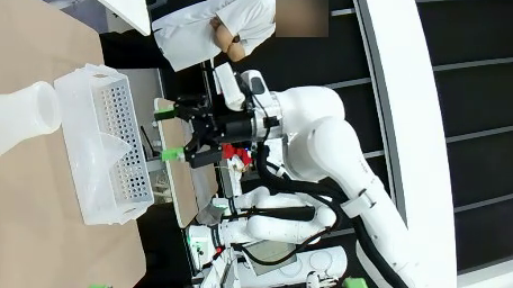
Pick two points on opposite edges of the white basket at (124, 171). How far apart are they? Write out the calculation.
Real size ≈ 29.0 cm
Opposite edges: (86, 64), (120, 223)
Size in pixels = √((120 - 86)² + (223 - 64)²) = 163 px
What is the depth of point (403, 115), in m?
4.21
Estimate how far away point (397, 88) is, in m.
4.19
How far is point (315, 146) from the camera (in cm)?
65.2
